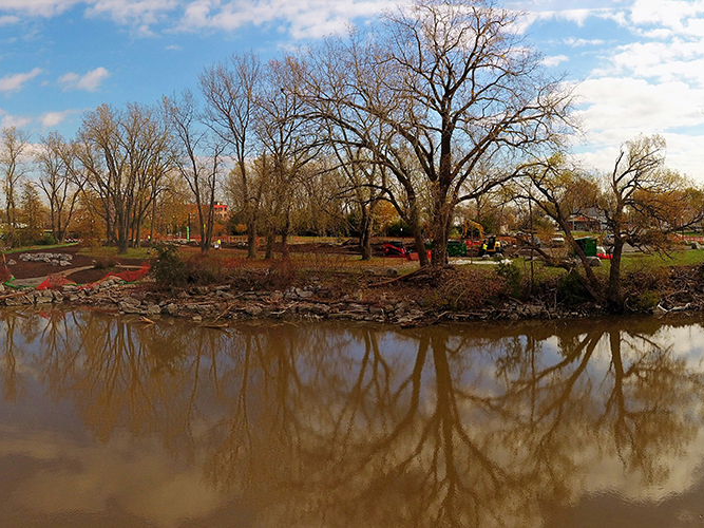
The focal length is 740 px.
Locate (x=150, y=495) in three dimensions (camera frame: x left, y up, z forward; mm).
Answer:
(2248, -2661, 9043)

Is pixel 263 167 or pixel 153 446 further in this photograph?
pixel 263 167

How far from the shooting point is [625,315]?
22946 mm

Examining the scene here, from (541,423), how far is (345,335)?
9468mm

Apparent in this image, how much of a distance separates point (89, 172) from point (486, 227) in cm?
2447

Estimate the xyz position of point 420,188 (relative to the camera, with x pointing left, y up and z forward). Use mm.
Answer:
(-2756, 2935, 28858)

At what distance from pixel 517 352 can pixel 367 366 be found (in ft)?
12.8

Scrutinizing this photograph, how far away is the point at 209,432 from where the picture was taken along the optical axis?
11599mm

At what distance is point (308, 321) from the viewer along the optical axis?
2284 cm

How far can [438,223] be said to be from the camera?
2451cm

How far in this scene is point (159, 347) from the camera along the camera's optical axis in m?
19.2

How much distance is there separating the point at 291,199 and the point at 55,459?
16989 millimetres

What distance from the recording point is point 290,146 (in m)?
29.5

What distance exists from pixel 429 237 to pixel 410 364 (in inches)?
571

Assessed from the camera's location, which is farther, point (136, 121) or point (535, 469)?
point (136, 121)

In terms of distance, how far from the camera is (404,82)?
2417cm

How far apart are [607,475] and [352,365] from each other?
8.23m

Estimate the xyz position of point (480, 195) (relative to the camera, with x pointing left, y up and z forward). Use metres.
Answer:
(-4.36, 2.28, 24.51)

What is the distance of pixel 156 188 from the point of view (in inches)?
1783

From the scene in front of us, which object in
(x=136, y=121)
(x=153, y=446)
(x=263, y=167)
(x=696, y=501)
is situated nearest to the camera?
(x=696, y=501)

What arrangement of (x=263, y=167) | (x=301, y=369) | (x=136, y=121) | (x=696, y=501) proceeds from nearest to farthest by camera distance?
(x=696, y=501)
(x=301, y=369)
(x=263, y=167)
(x=136, y=121)

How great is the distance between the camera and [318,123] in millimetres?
25601

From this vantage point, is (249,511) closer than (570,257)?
Yes
